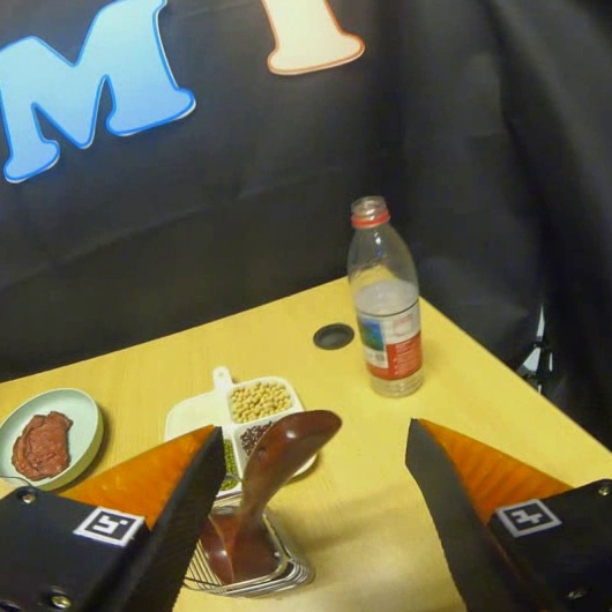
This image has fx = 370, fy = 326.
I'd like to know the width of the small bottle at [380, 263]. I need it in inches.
2.2 in
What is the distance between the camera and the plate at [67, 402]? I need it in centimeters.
40.4 cm
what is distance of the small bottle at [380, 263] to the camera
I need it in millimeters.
286 mm
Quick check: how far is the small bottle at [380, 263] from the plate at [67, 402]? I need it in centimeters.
45.6 cm
